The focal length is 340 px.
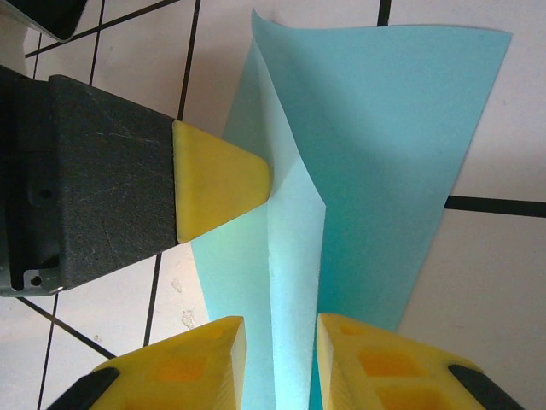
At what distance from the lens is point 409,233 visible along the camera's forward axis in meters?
0.104

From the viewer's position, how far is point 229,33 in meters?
0.158

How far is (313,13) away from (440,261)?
0.104 meters

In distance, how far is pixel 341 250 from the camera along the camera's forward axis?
0.381 feet

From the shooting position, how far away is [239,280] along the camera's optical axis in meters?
0.140

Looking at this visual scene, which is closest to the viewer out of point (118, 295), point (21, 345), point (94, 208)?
point (94, 208)

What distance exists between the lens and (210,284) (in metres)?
0.149

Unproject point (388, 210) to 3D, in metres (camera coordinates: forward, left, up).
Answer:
(0.109, -0.037, -0.001)

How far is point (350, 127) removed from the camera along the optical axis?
0.119 metres

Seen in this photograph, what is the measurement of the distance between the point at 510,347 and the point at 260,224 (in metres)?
0.089

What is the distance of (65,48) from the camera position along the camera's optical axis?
0.842 feet

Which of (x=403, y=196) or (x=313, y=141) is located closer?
(x=403, y=196)

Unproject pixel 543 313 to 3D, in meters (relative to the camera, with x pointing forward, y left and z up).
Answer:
(0.085, -0.068, -0.026)

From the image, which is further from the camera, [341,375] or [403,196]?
[403,196]

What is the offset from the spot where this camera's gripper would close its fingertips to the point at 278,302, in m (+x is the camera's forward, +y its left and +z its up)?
(0.034, 0.000, -0.001)

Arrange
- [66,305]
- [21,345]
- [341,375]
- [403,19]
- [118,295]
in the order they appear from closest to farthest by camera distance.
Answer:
1. [341,375]
2. [403,19]
3. [118,295]
4. [66,305]
5. [21,345]

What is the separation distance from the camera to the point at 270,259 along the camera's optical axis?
0.131 meters

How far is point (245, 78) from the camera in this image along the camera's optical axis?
0.489 feet

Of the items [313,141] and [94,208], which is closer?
[94,208]

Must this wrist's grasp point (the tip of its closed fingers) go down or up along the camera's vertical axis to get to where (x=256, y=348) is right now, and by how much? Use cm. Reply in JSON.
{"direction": "down", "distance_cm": 2.0}

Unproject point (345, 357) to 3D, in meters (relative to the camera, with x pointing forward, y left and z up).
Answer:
(0.067, -0.014, -0.030)

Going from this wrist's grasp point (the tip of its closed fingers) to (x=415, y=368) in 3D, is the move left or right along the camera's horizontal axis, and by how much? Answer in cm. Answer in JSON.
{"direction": "right", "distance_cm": 2.5}

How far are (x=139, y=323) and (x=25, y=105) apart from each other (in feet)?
0.401

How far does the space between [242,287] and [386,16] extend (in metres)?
0.114

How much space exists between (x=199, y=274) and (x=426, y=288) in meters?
0.095

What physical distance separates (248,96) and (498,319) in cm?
12.1

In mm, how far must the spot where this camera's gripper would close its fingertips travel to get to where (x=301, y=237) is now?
39
